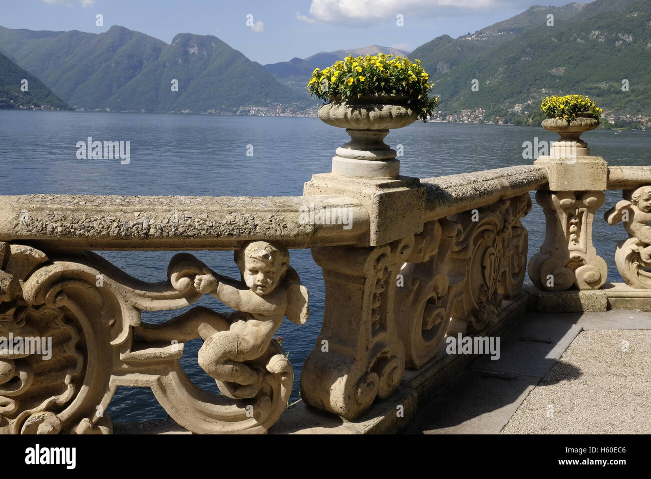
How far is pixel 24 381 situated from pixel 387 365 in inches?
77.7

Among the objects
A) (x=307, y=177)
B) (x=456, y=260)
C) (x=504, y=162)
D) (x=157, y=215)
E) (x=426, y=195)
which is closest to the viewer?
(x=157, y=215)

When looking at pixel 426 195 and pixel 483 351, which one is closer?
pixel 426 195

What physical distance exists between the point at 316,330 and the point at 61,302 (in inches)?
436

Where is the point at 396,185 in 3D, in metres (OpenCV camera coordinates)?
(0.40, -0.30, 3.64)

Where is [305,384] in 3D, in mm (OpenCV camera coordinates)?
(-113, 807, 3631)

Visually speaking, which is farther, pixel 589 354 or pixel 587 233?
pixel 587 233

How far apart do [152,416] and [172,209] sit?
26.3 feet

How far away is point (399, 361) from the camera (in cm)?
396

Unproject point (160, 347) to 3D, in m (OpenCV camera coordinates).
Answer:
(-0.75, 0.50, 2.98)

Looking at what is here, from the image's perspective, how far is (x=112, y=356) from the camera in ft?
9.68

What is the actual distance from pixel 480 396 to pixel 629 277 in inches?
120

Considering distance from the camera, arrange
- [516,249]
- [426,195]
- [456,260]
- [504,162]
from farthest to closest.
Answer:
[504,162]
[516,249]
[456,260]
[426,195]

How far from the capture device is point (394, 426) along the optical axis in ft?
12.5

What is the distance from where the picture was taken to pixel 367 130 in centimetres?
361

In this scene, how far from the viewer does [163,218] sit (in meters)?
2.81

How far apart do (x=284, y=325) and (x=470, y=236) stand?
927cm

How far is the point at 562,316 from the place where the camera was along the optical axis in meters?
6.35

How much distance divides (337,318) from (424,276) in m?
0.91

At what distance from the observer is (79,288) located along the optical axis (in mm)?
2805

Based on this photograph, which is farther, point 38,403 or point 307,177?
point 307,177

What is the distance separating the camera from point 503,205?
17.7ft

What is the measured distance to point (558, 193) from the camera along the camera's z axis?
21.2 ft
